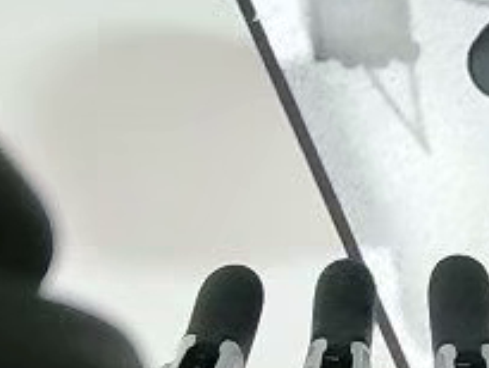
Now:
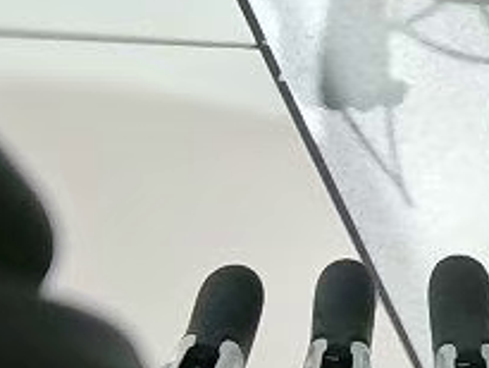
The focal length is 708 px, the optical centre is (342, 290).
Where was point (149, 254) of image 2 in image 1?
[101, 180]
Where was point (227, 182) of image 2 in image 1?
[187, 117]
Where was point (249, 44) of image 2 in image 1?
out of view
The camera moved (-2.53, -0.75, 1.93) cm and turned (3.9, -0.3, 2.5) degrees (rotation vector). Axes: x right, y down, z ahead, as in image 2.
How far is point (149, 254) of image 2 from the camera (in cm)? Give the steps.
In image 1: (101, 180)
Lens distortion: small
With the camera's turn undone = (101, 180) rotated by (-3.9, 0.3, -2.5) degrees = (103, 239)
Parallax in x = 103 - 149 = -46 px
Pixels from centre = 103 - 342 = -239 px
Depth = (focal length * move right - pixels from centre * move ahead) / parallax = (708 * (-2.53) - (-239) * 1.93) / (-46) = (-1791.24 - (-461.27)) / (-46) = -1329.97 / (-46) = 28.9 cm
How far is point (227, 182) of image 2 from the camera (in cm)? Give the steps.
In image 1: (187, 117)
Lens distortion: small
With the camera's turn undone = (187, 117) rotated by (-3.9, 0.3, -2.5) degrees = (187, 174)
Parallax in x = 187 - 227 = -40 px
Pixels from centre = 187 - 342 = -155 px
Depth = (focal length * move right - pixels from centre * move ahead) / parallax = (708 * (-2.53) - (-155) * 1.93) / (-40) = (-1791.24 - (-299.15)) / (-40) = -1492.09 / (-40) = 37.3 cm
